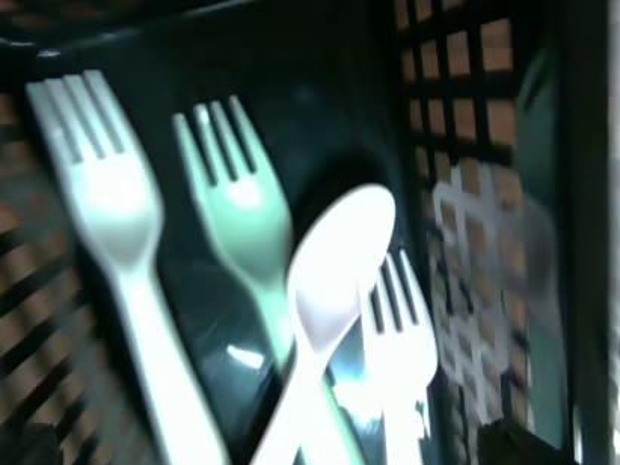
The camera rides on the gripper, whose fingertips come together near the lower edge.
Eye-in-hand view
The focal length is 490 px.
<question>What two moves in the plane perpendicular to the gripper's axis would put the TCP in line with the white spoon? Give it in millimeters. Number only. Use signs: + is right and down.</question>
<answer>(+11, -3)</answer>
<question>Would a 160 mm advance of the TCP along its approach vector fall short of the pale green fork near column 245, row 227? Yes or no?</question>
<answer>no</answer>
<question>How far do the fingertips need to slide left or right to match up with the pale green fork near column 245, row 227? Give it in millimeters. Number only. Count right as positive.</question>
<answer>-15</answer>
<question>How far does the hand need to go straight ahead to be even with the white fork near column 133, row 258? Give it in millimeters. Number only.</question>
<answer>67</answer>
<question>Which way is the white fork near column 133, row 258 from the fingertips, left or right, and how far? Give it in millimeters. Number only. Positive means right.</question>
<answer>-49</answer>
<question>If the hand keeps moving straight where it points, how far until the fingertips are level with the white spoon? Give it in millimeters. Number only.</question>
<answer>60</answer>
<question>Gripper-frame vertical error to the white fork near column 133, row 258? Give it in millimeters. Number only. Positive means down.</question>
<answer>-9</answer>
